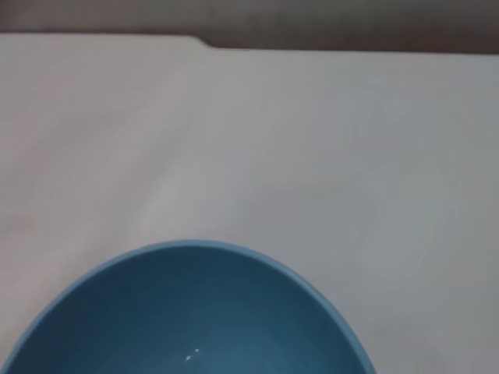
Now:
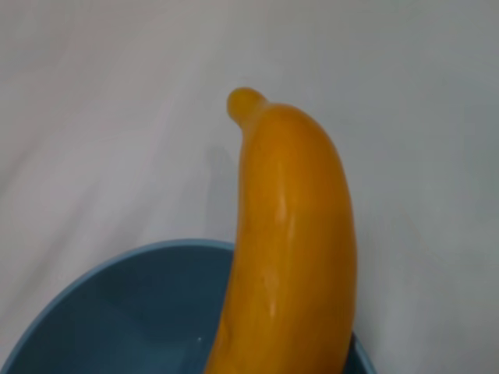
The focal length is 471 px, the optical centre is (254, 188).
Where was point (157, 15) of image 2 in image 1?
[126, 176]
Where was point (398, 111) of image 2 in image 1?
[310, 242]
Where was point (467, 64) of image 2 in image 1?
[359, 207]
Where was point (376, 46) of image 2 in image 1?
[294, 195]
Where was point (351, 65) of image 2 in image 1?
[275, 209]
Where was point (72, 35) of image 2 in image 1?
[53, 192]
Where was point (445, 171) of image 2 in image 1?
[346, 287]
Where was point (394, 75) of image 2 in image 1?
[306, 215]
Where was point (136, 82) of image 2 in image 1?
[104, 227]
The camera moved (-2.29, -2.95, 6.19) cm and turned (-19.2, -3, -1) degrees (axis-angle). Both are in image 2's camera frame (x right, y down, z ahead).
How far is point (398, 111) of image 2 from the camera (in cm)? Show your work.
In image 1: (310, 242)
Lens distortion: small
Without the rotation = (310, 242) rotated by (19.2, 3, 1) degrees = (337, 83)
Disparity in x = 337 − 398 = -61 px
Pixels from centre = 337 − 254 = 83 px
Depth = (focal length × move right − pixels from centre × move ahead) ÷ disparity = (471 × (-2.29) − 83 × 6.19) ÷ (-61) = (-1078.59 − 513.77) ÷ (-61) = -1592.36 ÷ (-61) = 26.1 cm
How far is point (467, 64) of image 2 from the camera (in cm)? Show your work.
In image 1: (359, 207)
Lens distortion: small
Without the rotation = (359, 207) rotated by (19.2, 3, 1) degrees = (392, 46)
Disparity in x = 392 − 467 = -75 px
Pixels from centre = 392 − 254 = 138 px
Depth = (focal length × move right − pixels from centre × move ahead) ÷ disparity = (471 × (-2.29) − 138 × 6.19) ÷ (-75) = (-1078.59 − 854.22) ÷ (-75) = -1932.81 ÷ (-75) = 25.8 cm
